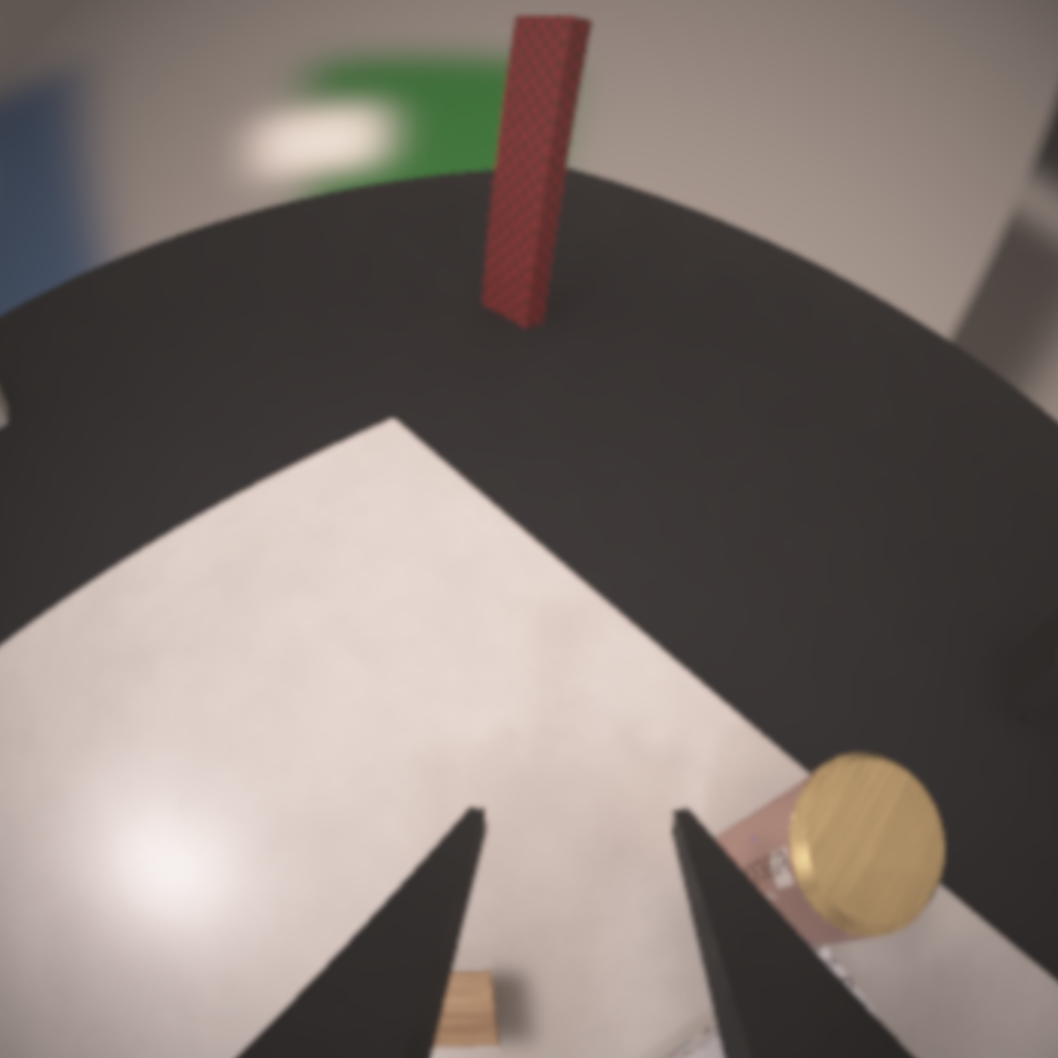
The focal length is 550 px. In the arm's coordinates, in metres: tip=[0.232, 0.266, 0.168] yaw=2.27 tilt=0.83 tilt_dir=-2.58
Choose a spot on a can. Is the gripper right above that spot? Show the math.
Can: pixel (843, 849)
Spot straight below the gripper: (538, 879)
Gap right in the picture ≈ 0.098 m
Gap up in the picture ≈ -0.009 m (as if seen from straight overhead; perspective puts the point's pixel above the landing spot)
Picture right, in the arm's axes = (cos(yaw), sin(yaw)) = (cos(2.27), sin(2.27)) = (-0.644, 0.765)
Picture up, in the arm's axes = (-sin(yaw), cos(yaw)) = (-0.765, -0.644)
Move = gap right * picture right + gap up * picture up = 0.098 * (-0.644, 0.765) + (-0.009) * (-0.765, -0.644) = (-0.056, 0.081) m
New position = tip + move = (0.232, 0.266) + (-0.056, 0.081) = (0.176, 0.347) m
Length of the move = sqrt((-0.056)^2 + 0.081^2) = 0.098 m
Lined up (within 0.02 m)? 0.098 >= 0.02, so no
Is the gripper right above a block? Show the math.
Block: pixel (469, 1011)
Spot straight below the gripper: (538, 879)
Gap right in the picture ≈ -0.030 m
Gap up in the picture ≈ -0.068 m
Picture right, in the arm's axes = (cos(yaw), sin(yaw)) = (cos(2.27), sin(2.27)) = (-0.644, 0.765)
Picture up, in the arm's axes = (-sin(yaw), cos(yaw)) = (-0.765, -0.644)
Move = gap right * picture right + gap up * picture up = -0.030 * (-0.644, 0.765) + (-0.068) * (-0.765, -0.644) = (0.071, 0.021) m
New position = tip + move = (0.232, 0.266) + (0.071, 0.021) = (0.303, 0.287) m
Length of the move = sqrt(0.071^2 + 0.021^2) = 0.074 m
Lined up (within 0.02 m)? 0.074 >= 0.02, so no
